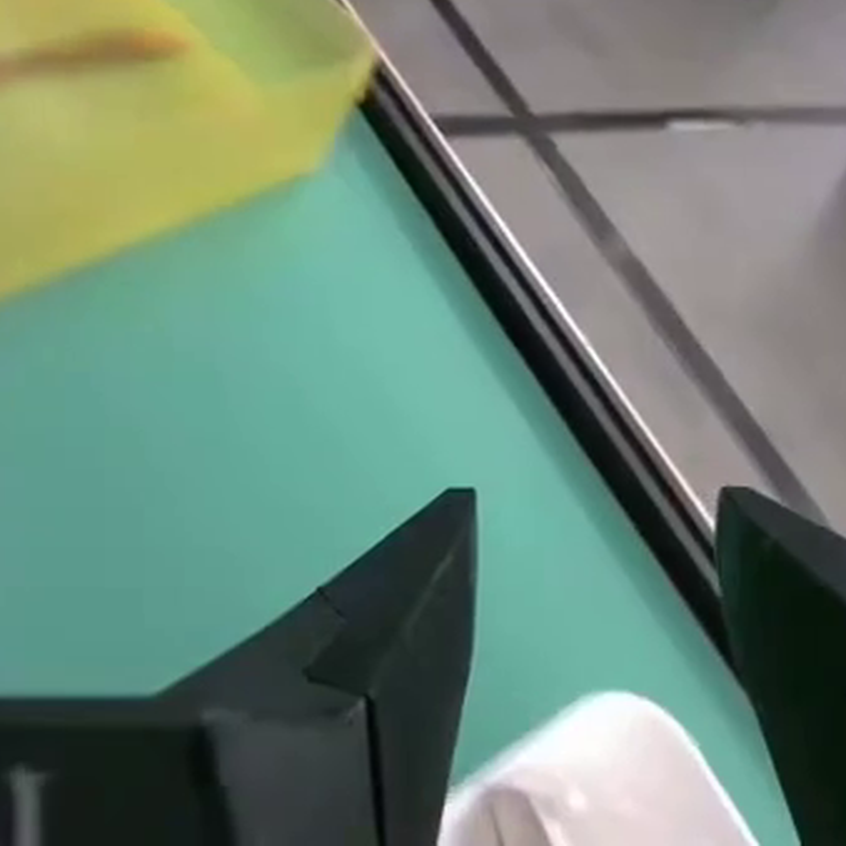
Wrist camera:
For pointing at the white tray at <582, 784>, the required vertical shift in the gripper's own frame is down.
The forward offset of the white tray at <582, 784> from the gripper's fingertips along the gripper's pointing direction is 6.0cm.
